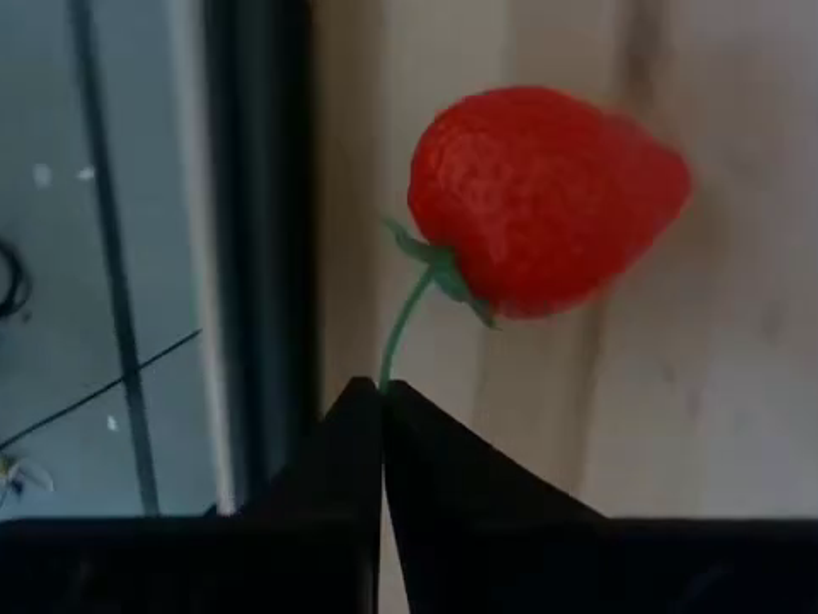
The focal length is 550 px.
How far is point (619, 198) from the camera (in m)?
0.086
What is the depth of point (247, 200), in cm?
12.9
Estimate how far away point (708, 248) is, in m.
0.099
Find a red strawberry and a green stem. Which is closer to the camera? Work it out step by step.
Red strawberry: pixel (551, 190), depth ≈ 8.4 cm
Green stem: pixel (403, 323), depth ≈ 12.7 cm
Comparison: 8.4 < 12.7
Closer: red strawberry
